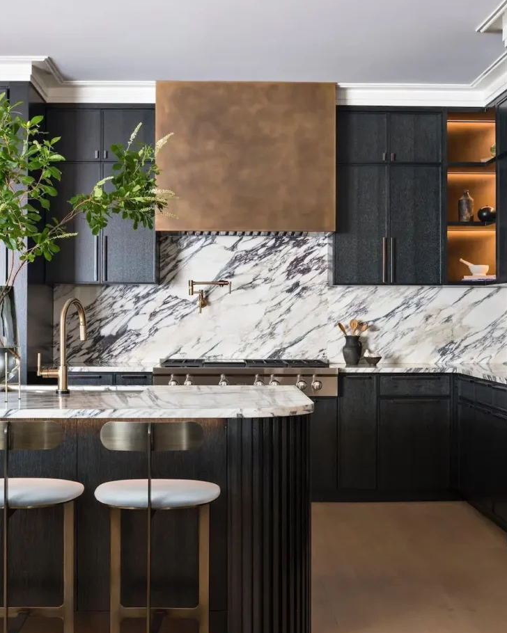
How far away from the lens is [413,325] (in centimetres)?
515

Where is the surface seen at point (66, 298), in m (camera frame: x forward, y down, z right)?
(5.11, -0.14, -1.41)

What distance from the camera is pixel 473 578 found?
3.26m

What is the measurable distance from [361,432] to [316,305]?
1.08m

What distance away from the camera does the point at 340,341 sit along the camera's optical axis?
17.0ft

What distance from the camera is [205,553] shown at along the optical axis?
2.35m

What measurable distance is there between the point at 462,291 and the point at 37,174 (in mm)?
3212

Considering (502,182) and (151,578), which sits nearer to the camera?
(151,578)

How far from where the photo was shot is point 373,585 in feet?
10.4

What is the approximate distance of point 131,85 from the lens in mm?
4795

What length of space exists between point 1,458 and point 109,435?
2.31 ft

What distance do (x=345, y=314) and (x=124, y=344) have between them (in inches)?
66.6

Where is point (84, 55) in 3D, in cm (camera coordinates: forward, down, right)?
(427, -165, -106)

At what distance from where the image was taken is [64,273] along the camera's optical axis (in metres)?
4.80

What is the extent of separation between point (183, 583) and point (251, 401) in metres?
0.74

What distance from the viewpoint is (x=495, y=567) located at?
134 inches

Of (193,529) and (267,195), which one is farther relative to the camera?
(267,195)

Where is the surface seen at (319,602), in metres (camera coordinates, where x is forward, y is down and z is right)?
(2.97, 1.25, 0.29)

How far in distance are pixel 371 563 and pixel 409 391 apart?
1464mm

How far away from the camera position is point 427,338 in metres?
5.15
